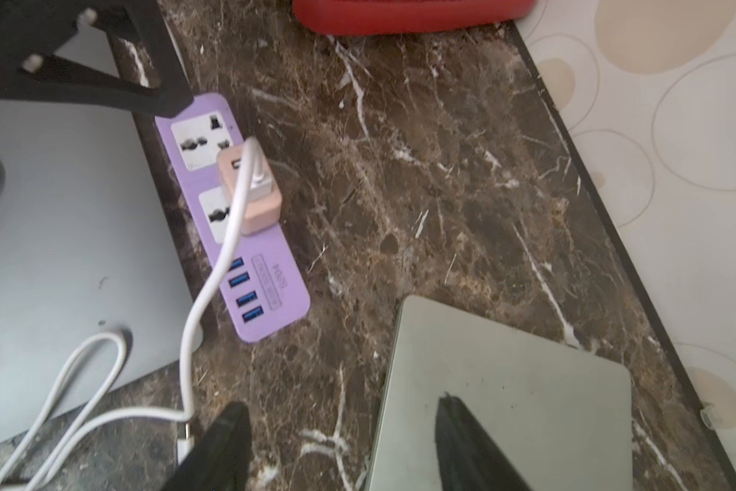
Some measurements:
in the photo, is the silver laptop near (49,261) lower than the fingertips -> No.
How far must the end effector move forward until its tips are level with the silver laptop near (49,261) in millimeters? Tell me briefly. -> 115 mm along the approach axis.
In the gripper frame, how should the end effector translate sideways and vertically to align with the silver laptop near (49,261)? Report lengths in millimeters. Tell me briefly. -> It's 177 mm to the left and 30 mm down.
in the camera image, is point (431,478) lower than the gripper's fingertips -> Yes.
